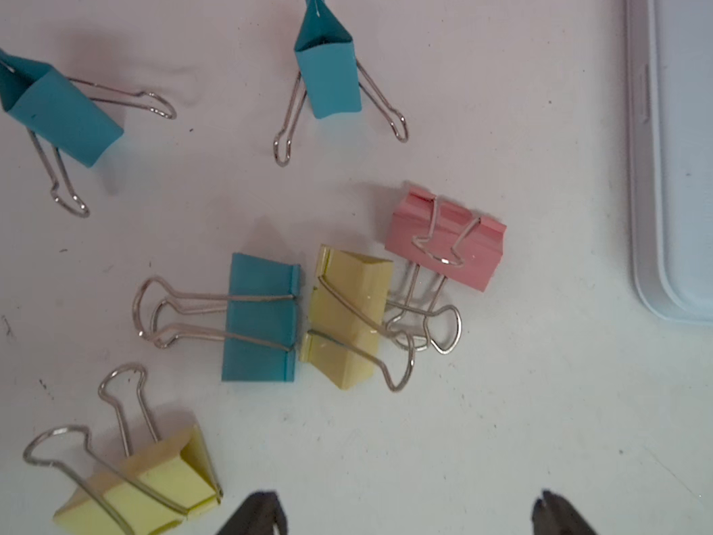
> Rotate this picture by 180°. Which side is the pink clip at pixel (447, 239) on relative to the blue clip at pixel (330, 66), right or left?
left
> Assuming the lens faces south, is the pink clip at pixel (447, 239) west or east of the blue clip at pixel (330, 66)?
west
